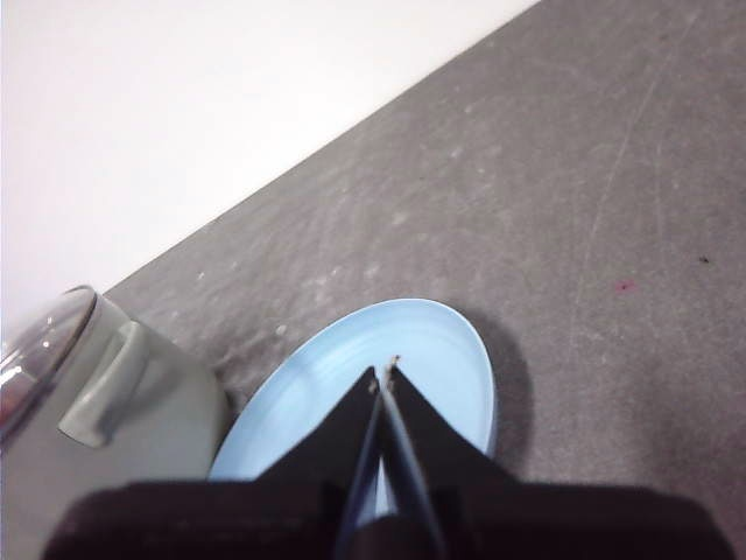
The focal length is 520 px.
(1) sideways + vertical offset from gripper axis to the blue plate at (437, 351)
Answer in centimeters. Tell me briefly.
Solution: The gripper should go 3.4 cm right and 8.2 cm down.
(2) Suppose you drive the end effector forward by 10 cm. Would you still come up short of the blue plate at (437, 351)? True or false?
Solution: true
